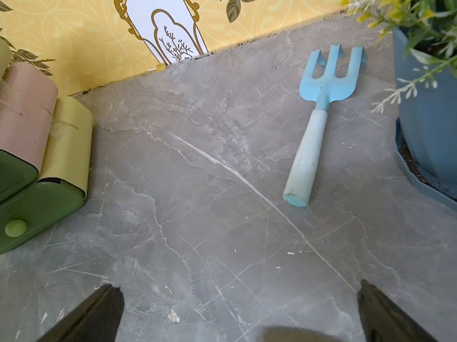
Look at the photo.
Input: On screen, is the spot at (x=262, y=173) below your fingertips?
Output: No
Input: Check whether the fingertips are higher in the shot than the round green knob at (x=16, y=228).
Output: No
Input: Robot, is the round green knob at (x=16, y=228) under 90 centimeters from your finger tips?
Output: Yes
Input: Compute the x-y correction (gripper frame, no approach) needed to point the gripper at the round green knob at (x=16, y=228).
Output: Left: 32.4 centimeters, then down: 16.0 centimeters
